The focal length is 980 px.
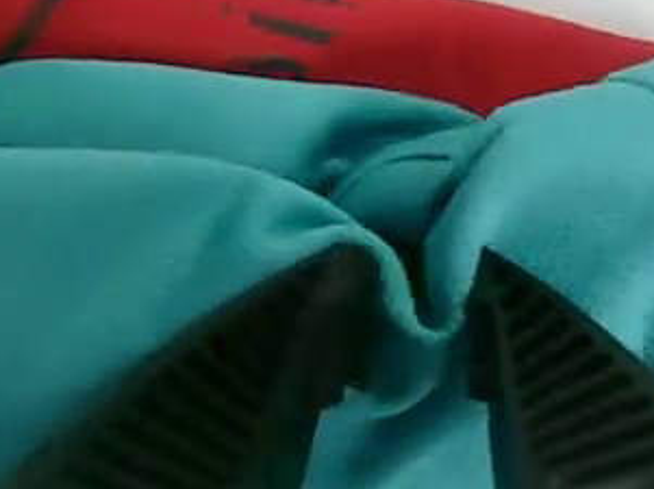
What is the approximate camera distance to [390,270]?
0.127m

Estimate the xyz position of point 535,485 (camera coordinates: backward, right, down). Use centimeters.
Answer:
(-9.0, 1.9, 2.2)

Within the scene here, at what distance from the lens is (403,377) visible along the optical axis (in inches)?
5.07

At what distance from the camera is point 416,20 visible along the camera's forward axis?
14.4cm

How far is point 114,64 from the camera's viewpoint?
0.430 feet

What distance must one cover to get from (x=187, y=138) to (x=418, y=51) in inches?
1.48

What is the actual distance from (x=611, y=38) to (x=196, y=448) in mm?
92

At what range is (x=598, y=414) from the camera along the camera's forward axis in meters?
0.098

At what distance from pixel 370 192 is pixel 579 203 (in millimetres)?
28

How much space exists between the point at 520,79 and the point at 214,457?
78mm

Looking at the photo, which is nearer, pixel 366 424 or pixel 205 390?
pixel 205 390

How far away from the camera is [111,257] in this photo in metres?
0.123

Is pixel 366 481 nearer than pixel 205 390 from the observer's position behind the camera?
No

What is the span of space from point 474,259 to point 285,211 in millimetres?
25

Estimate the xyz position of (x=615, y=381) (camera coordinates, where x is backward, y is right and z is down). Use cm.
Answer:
(-10.2, 3.0, 1.4)

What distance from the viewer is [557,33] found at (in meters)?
0.147

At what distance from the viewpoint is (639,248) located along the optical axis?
123 millimetres

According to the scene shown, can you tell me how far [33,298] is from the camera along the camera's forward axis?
0.124m

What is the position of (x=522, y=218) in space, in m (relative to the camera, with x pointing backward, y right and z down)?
(-0.122, 0.025, -0.003)

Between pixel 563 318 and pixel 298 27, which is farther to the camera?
pixel 298 27

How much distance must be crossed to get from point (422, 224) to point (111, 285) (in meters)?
0.040
